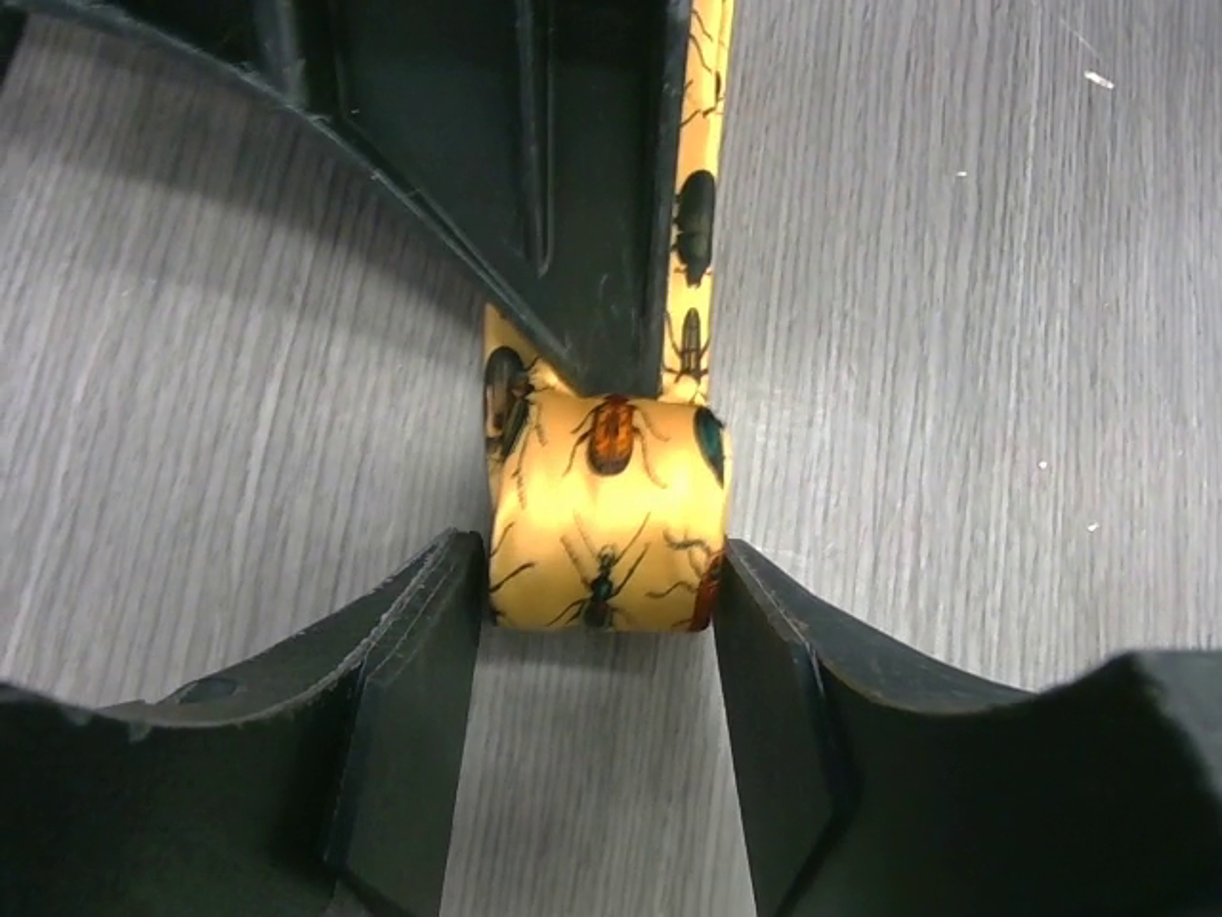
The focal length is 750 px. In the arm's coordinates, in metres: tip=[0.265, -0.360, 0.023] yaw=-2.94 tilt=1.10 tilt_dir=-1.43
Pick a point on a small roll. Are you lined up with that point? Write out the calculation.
Small roll: pixel (608, 507)
Where the gripper would land if it went straight down: (595, 554)
Gap right in the image: about -0.001 m
Gap up in the image: about 0.004 m
Image right, in the arm's axes = (cos(yaw), sin(yaw)) = (cos(-2.94), sin(-2.94)) = (-0.980, -0.200)
Image up, in the arm's axes = (-sin(yaw), cos(yaw)) = (0.200, -0.980)
Move = gap right * image right + gap up * image up = -0.001 * (-0.980, -0.200) + 0.004 * (0.200, -0.980) = (0.002, -0.004) m
Target = tip + move = (0.265, -0.360) + (0.002, -0.004) = (0.267, -0.364) m
Distance to move = sqrt(0.002^2 + (-0.004)^2) = 0.004 m
Lined up (within 0.02 m)? 0.004 < 0.02, so yes
